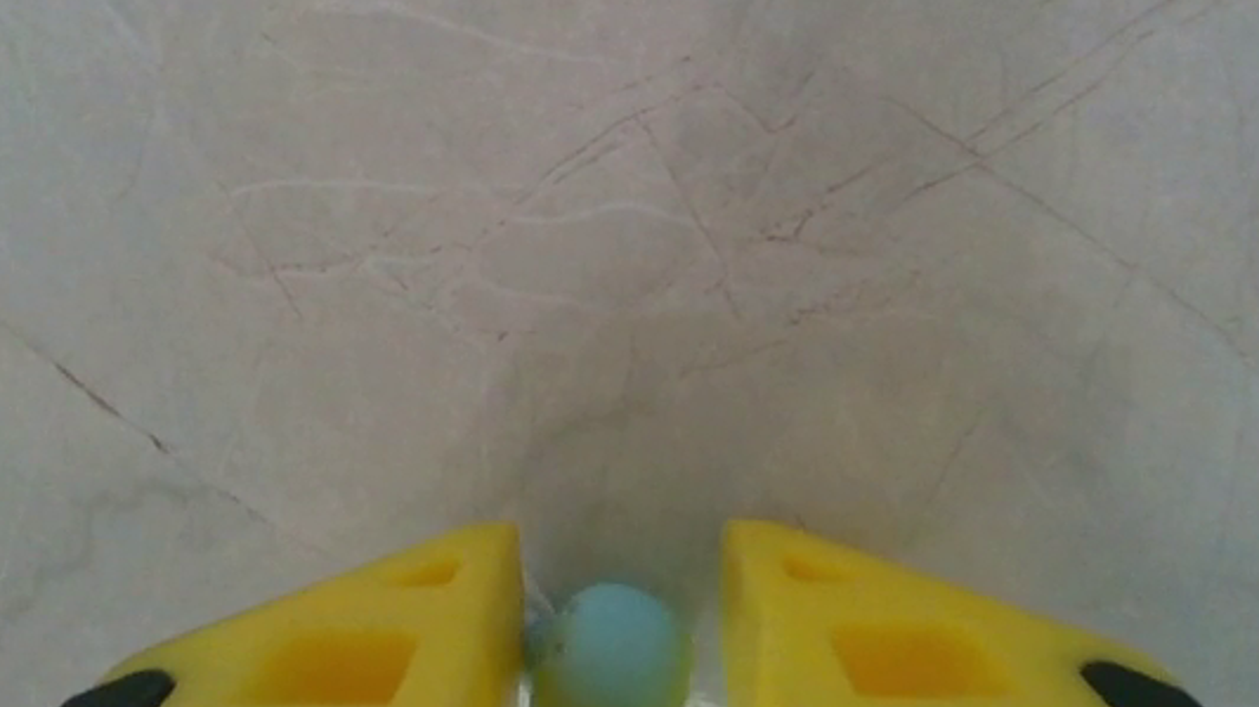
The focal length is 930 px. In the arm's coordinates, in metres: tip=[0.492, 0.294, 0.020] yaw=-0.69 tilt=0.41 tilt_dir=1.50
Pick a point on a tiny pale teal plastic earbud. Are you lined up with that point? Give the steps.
Tiny pale teal plastic earbud: at (610, 656)
Spot straight below the gripper: (618, 571)
Gap right in the image: about 0.000 m
Gap up in the image: about -0.006 m
Image right, in the arm's axes = (cos(yaw), sin(yaw)) = (cos(-0.69), sin(-0.69)) = (0.771, -0.637)
Image up, in the arm's axes = (-sin(yaw), cos(yaw)) = (0.637, 0.771)
Move = gap right * image right + gap up * image up = 0.000 * (0.771, -0.637) + (-0.006) * (0.637, 0.771) = (-0.004, -0.005) m
Goal = tip + move = (0.492, 0.294) + (-0.004, -0.005) = (0.488, 0.289) m
Distance to move = sqrt((-0.004)^2 + (-0.005)^2) = 0.006 m
Lined up (within 0.02 m)? 0.006 < 0.02, so yes
